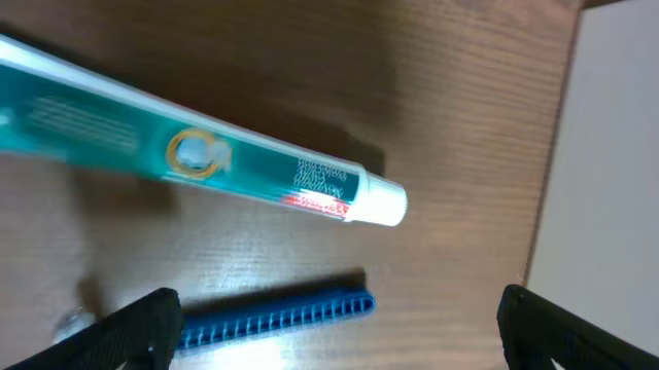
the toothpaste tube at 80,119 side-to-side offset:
left by 7.0 cm
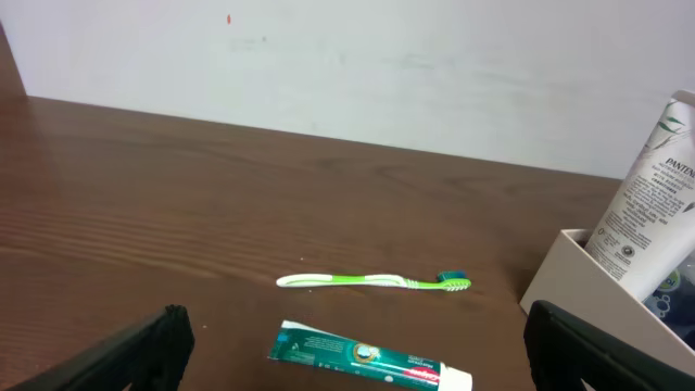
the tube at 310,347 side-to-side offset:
left by 2.9 cm
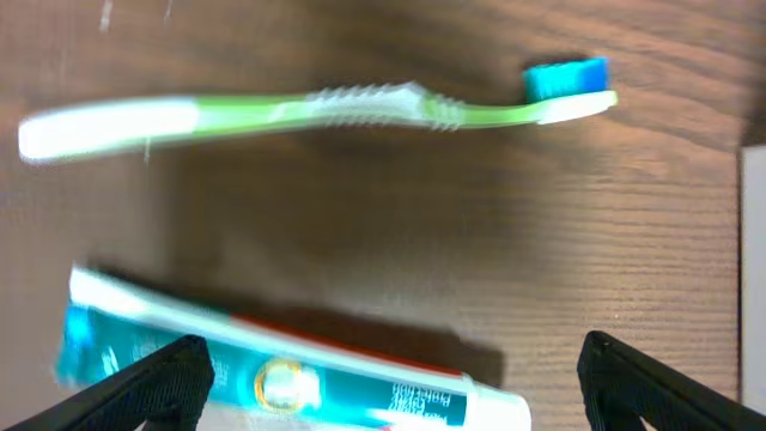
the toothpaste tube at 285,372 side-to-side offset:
left by 2.8 cm
